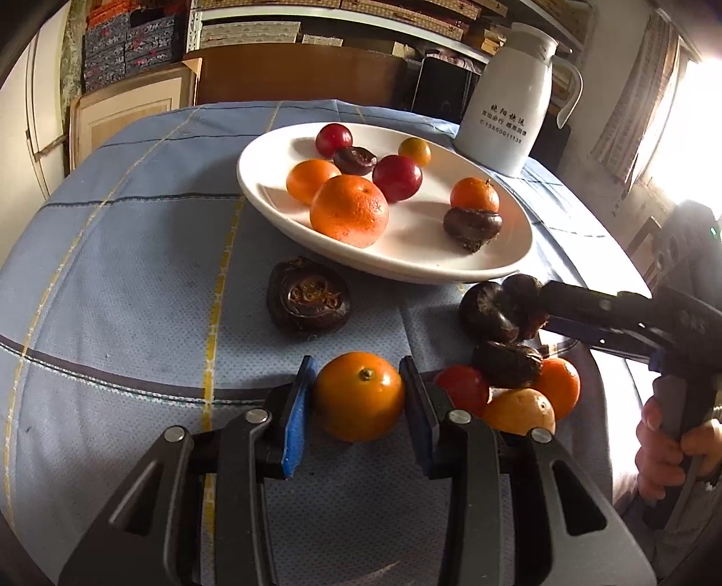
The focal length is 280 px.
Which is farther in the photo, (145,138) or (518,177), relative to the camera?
(518,177)

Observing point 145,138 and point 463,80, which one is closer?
point 145,138

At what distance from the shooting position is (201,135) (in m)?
0.29

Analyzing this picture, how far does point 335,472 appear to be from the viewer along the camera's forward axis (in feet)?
0.33

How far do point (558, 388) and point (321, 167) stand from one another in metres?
0.20

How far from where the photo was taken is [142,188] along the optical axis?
19.4cm

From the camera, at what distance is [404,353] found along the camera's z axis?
0.475 feet

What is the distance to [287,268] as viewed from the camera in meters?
0.14

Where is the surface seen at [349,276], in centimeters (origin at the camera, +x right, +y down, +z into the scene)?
(-0.5, -1.3, 17.2)

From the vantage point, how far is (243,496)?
0.05 m

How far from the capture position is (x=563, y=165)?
3.638ft

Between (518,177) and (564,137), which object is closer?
(518,177)

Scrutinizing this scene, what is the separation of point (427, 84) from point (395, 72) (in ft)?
0.46

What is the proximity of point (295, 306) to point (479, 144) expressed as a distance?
17.38 inches

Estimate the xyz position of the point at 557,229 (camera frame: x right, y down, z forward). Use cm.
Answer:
(28.8, -9.8, 31.6)

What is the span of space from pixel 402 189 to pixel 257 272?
13.1cm

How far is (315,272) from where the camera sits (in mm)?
139
